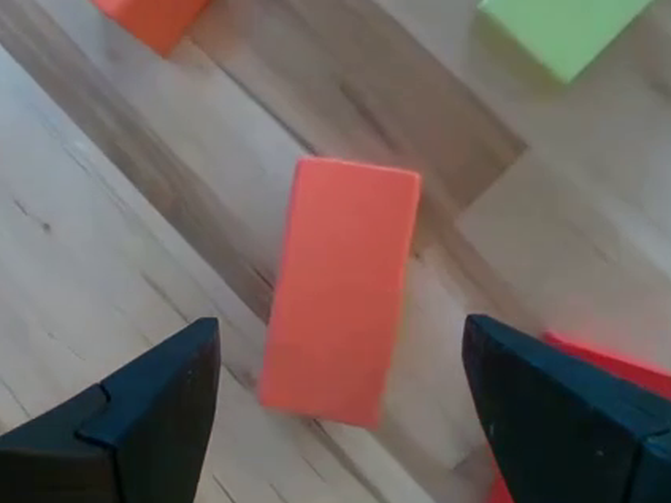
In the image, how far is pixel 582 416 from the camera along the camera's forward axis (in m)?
0.071

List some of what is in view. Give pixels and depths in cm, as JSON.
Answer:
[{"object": "yellow-green block", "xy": [575, 11], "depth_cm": 12.7}, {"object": "orange-red bar", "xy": [340, 289], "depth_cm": 12.0}]

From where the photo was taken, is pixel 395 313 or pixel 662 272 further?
pixel 662 272

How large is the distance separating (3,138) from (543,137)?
0.164 metres

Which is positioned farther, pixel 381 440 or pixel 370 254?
pixel 381 440

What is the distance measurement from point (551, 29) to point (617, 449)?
0.102 meters

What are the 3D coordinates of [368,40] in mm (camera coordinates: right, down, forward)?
(9, -60, 146)

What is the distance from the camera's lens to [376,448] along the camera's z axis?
14.9 cm

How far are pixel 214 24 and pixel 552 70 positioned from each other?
9.5cm

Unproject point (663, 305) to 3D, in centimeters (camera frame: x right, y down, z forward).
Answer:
(8.6, 1.4, 14.1)

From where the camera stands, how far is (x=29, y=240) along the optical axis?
159 mm

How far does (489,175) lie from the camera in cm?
14.4

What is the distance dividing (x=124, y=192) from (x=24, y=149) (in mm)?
38

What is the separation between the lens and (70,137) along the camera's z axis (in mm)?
156

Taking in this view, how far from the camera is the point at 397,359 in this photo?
0.148 m

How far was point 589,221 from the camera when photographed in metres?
0.142

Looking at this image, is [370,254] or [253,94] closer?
[370,254]

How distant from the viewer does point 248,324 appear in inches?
6.00
